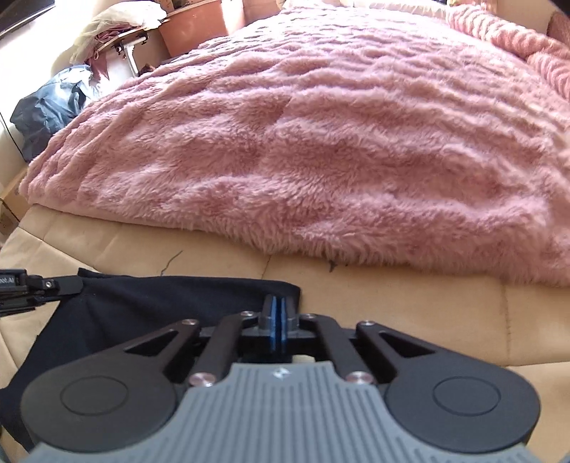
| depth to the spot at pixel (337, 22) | 29.7 in |
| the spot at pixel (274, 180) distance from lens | 8.2 in |
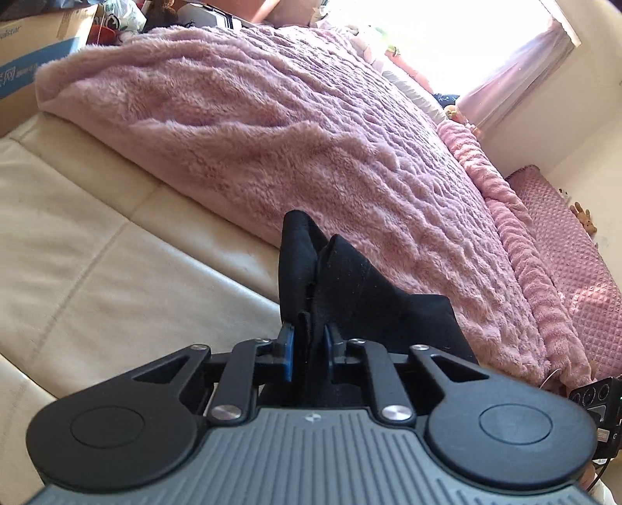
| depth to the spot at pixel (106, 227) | 8.4 in |
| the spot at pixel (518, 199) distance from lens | 47.8 in |
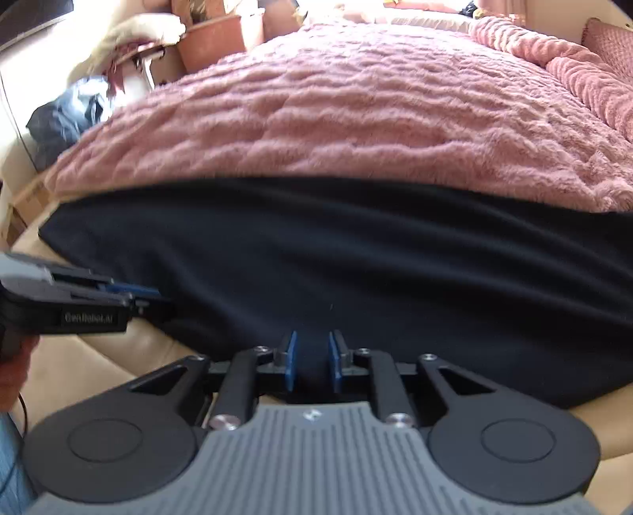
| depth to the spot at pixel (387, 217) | 10.1 in |
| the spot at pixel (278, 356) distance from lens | 4.0 in |
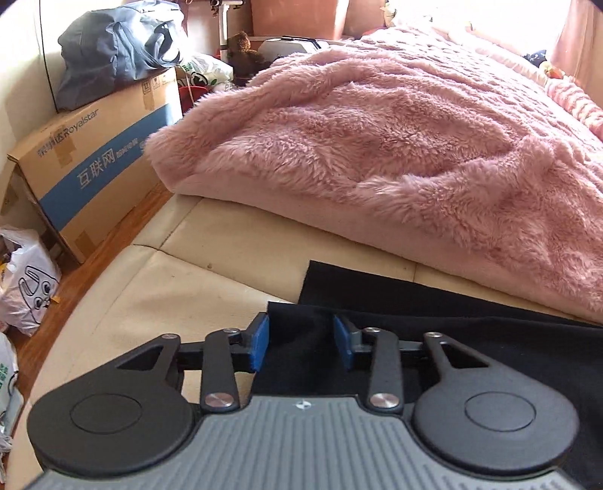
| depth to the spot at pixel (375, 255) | 8.0 in |
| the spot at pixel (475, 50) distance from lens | 49.0 in |
